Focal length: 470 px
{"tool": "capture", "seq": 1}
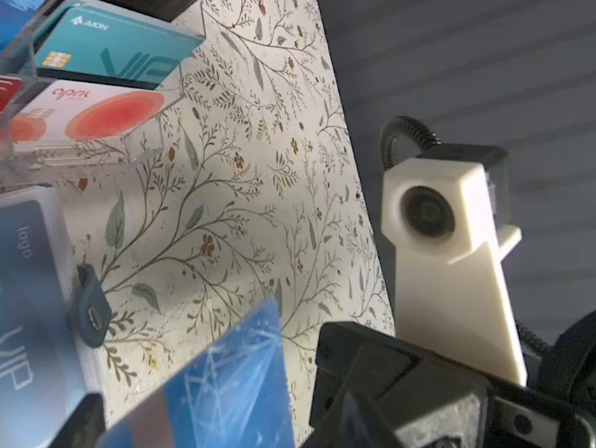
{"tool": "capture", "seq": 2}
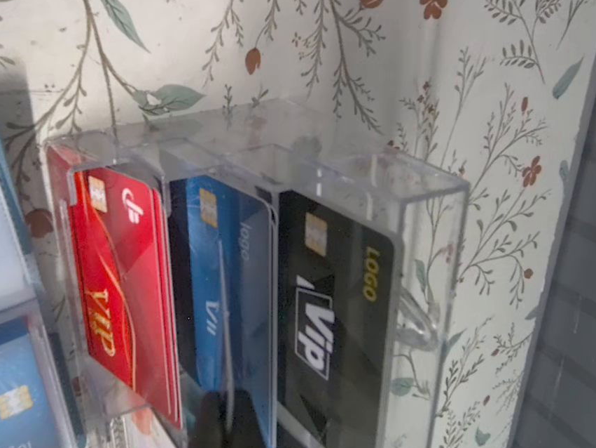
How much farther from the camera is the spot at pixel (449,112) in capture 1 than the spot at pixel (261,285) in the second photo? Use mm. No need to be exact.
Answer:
574 millimeters
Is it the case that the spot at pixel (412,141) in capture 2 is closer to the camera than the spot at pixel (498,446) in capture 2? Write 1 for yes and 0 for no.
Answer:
1
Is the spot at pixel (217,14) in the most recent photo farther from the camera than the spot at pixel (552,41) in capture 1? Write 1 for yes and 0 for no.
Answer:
0
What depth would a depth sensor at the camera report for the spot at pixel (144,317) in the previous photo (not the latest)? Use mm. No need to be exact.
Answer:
Roughly 278 millimeters
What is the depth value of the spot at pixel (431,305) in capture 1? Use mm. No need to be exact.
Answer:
Roughly 211 millimeters
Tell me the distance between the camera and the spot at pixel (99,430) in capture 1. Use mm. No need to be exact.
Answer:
Roughly 88 millimeters
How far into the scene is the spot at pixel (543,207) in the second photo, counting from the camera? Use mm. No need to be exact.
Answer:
Roughly 357 millimeters
